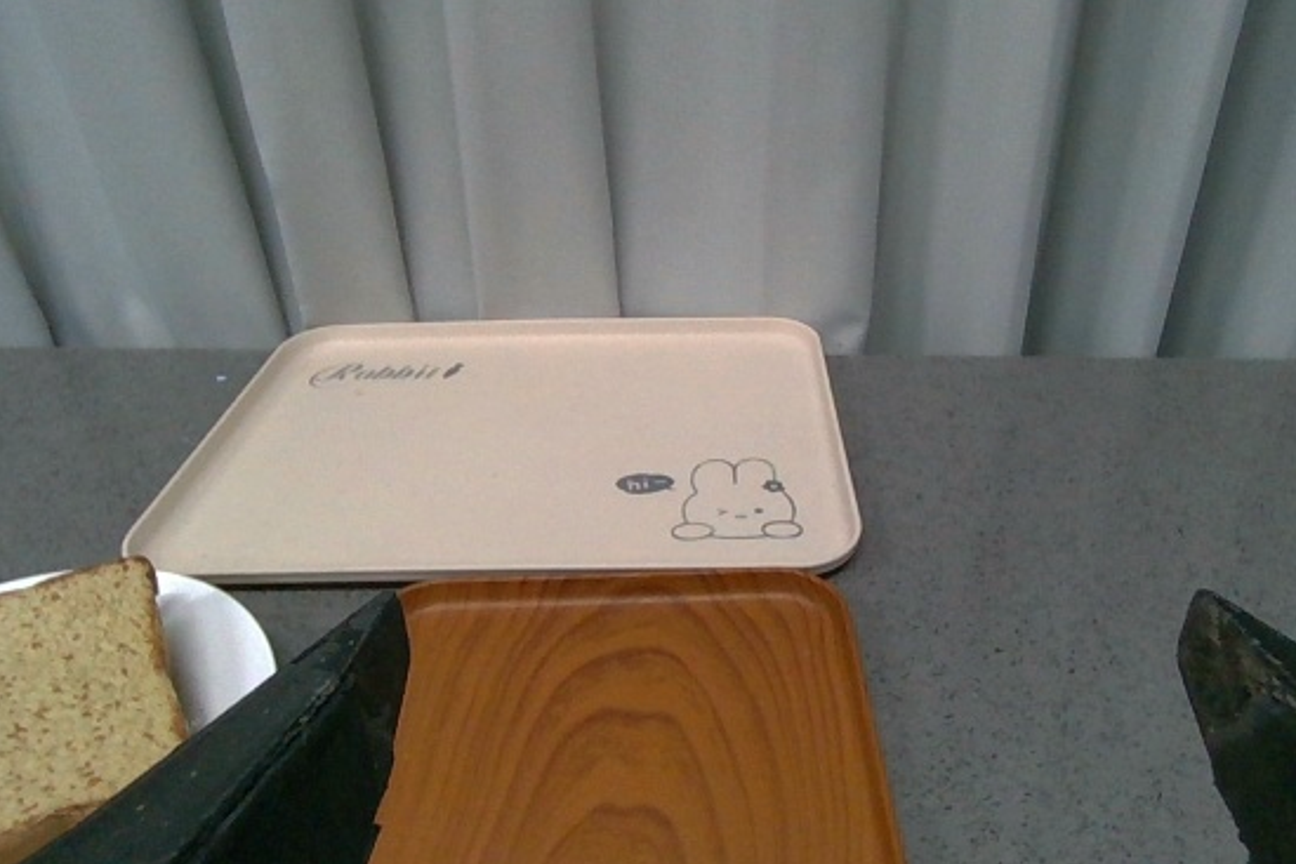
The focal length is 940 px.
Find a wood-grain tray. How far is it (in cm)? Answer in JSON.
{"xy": [627, 768], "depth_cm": 36.5}
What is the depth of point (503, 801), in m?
0.353
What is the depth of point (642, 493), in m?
0.520
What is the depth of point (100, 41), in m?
0.558
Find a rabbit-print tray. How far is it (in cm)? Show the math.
Pixel: (510, 439)
Endpoints: (192, 455), (842, 443)
Apparent span = sqrt((842 - 192)^2 + (455 - 443)^2) = 650 px
Real span ≈ 37.6 cm
Distance from the camera = focal length * real span / apparent span = 940 * 37.6 / 650 = 54.4 cm
